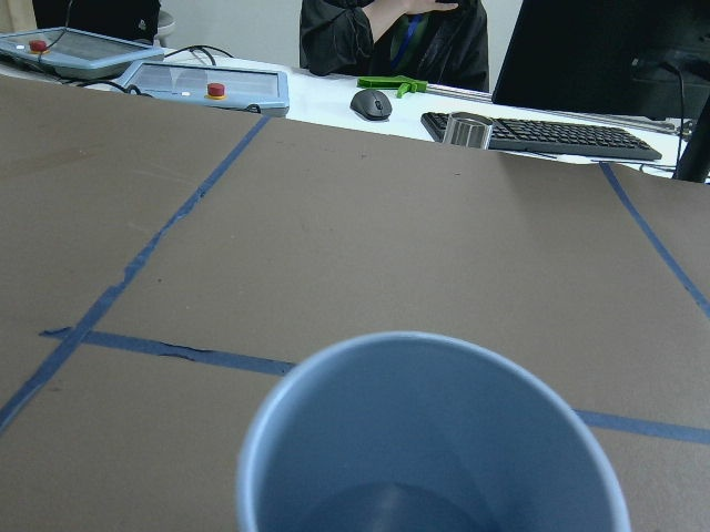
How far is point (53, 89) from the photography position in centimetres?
59.7

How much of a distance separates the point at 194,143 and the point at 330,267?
0.805ft

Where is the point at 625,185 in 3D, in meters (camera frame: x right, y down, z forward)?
(0.296, -0.087, 0.565)

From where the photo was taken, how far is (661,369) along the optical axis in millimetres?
314

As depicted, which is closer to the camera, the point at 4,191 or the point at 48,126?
the point at 4,191

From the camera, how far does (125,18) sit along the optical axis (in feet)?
4.75

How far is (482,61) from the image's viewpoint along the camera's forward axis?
4.259ft

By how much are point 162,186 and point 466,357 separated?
13.38 inches

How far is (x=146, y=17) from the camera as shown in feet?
4.96

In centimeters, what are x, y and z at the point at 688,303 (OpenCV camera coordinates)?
(24.8, 2.9, 38.2)

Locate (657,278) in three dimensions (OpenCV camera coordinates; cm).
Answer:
(23.9, 1.1, 40.6)

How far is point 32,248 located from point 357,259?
218mm

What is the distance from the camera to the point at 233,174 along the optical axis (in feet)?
1.54

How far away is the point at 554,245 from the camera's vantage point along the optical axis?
431 mm

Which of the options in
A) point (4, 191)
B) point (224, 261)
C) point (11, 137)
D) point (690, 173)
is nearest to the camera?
point (224, 261)

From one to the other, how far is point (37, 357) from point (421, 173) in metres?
0.38

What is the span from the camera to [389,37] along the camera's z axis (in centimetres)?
123.4

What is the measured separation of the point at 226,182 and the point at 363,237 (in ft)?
0.46

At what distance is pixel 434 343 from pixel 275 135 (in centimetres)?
43.6

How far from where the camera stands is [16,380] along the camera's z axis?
0.25 m

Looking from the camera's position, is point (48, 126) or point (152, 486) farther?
point (48, 126)

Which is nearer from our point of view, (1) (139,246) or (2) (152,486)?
(2) (152,486)

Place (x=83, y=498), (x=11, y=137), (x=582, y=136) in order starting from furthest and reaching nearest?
(x=582, y=136)
(x=11, y=137)
(x=83, y=498)
